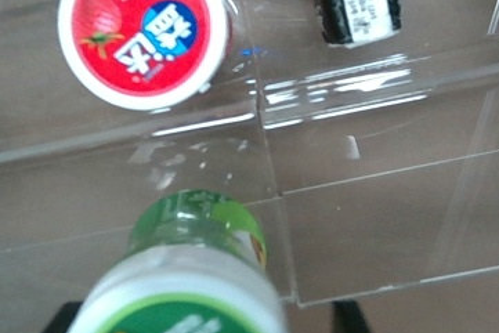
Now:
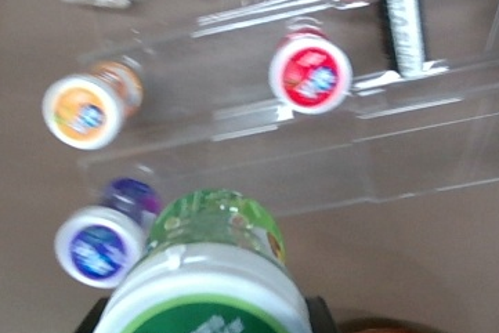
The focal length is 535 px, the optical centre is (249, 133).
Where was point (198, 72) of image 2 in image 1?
[32, 78]
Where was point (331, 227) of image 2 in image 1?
hidden
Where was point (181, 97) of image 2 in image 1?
[6, 119]
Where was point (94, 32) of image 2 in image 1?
out of view
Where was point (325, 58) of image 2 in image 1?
out of view
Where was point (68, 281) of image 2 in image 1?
out of view
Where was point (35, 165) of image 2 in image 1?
out of view
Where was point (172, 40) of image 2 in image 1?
out of view
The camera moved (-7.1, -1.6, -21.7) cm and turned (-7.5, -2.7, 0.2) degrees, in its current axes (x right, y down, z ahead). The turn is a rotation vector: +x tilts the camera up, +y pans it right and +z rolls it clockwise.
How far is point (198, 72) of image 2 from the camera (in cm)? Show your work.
Same point in image 1: (32, 78)
Lens distortion: small
With the camera's turn undone = (32, 78) rotated by (7.5, 2.7, -0.2) degrees = (56, 8)
Parallax in x = 56 - 198 = -142 px
Pixels from centre = 56 - 249 = -193 px
Depth = (focal length * move right - pixels from centre * move ahead) / parallax = (535 * (-7.1) - (-193) * (-21.7)) / (-142) = (-3798.5 - 4188.1) / (-142) = -7986.6 / (-142) = 56.2 cm
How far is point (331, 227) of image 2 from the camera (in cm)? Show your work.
Same point in image 1: hidden, so can't triangulate
Estimated depth ~ 59.9 cm
